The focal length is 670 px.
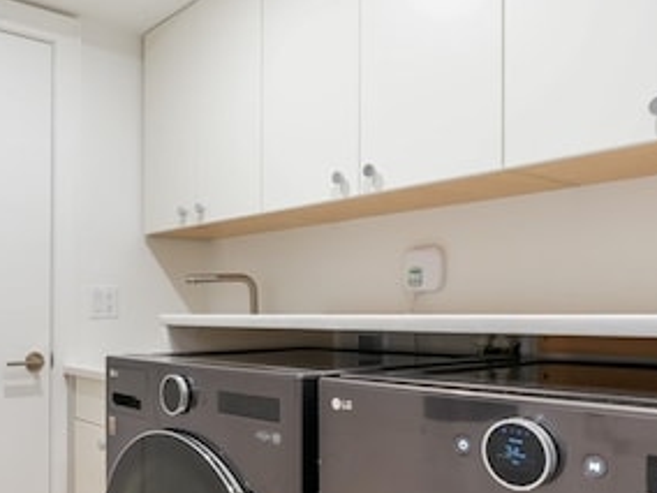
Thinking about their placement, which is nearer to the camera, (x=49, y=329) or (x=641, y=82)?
(x=641, y=82)

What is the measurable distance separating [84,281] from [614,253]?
157 cm

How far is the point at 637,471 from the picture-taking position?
0.74 metres

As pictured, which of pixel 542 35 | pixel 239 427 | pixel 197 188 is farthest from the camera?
pixel 197 188

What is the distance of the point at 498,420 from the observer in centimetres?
83

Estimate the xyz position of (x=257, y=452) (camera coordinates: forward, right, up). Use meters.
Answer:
(1.10, -0.12, -0.35)

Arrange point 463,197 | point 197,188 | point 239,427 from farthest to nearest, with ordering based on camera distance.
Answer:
point 197,188
point 463,197
point 239,427

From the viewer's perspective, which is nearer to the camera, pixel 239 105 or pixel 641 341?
pixel 641 341

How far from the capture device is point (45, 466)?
80.2 inches

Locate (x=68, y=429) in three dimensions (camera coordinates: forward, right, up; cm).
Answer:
(210, -88, -62)

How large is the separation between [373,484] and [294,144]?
43.9 inches

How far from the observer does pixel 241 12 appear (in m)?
2.05

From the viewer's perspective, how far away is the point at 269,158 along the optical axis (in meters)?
1.94

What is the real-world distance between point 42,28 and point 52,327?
38.9 inches

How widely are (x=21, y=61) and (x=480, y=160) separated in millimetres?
1508

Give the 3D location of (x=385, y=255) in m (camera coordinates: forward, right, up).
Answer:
(2.03, 0.15, -0.03)

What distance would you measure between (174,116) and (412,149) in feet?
3.33

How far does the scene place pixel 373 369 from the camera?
1.23 m

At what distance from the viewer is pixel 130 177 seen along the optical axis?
2.40m

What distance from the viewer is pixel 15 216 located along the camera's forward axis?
205 cm

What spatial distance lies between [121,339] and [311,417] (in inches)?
56.3

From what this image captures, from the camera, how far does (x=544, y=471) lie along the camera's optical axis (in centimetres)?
78
